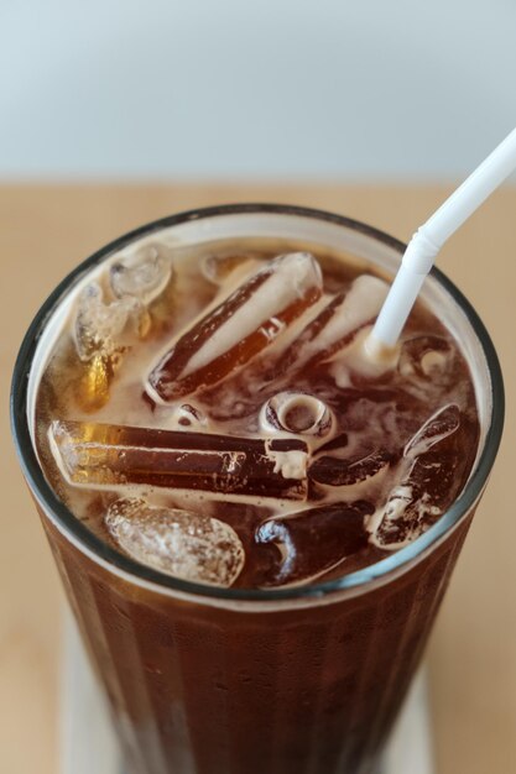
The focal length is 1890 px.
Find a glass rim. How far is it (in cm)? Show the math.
Position in the image: (229, 592)
Opposite edges: (10, 407), (496, 451)
Apparent span = √((496 − 10)² + (451 − 407)²) = 488 px
Physical span ≈ 8.7 cm
Depth = focal length × physical span / apparent span = 1890 × 8.7 / 488 = 33.7 cm
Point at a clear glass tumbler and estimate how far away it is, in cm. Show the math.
Position in the image: (255, 639)
Opposite edges: (235, 773), (300, 209)
Apparent span = √((300 − 235)² + (773 − 209)²) = 568 px
Physical span ≈ 10.8 cm
Depth = focal length × physical span / apparent span = 1890 × 10.8 / 568 = 35.9 cm
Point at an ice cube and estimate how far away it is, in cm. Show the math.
Position in the image: (180, 460)
Opposite edges: (51, 448), (303, 470)
Apparent span = √((303 − 51)² + (470 − 448)²) = 253 px
Physical span ≈ 4.7 cm
Depth = focal length × physical span / apparent span = 1890 × 4.7 / 253 = 35.1 cm
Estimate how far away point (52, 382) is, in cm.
37.2
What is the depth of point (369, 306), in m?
0.382
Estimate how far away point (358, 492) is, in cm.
35.0
